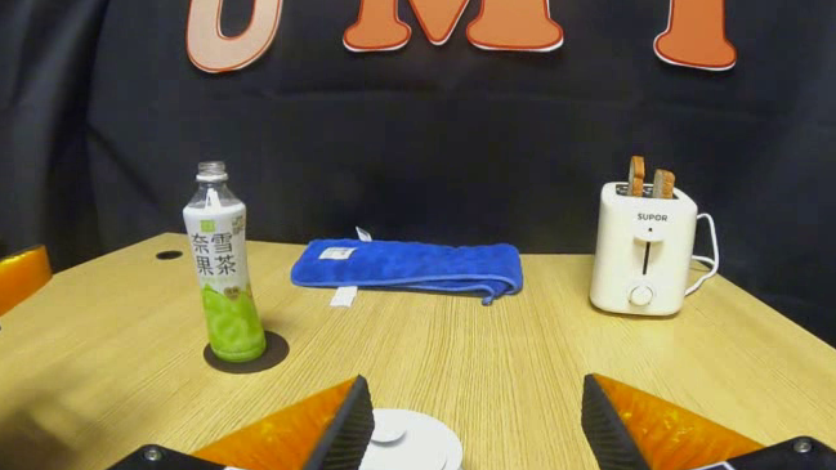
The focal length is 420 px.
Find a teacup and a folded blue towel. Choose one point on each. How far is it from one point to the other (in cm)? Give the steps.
Teacup: at (407, 469), depth ≈ 17.2 cm
Folded blue towel: at (410, 264), depth ≈ 60.2 cm
Offset in the image plane ≈ 7.7 cm
Depth offset = 60.2 - 17.2 = 43.0 cm
Straight-line distance = √(offset in the image plane² + depth offset²) = √(7.7² + 43.0²) = 43.7 cm
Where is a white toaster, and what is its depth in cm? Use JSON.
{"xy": [640, 247], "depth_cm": 48.0}
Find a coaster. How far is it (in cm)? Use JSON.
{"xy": [272, 356], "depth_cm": 36.2}
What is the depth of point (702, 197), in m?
0.70
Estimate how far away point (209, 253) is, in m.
0.31
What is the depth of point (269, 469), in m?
0.08
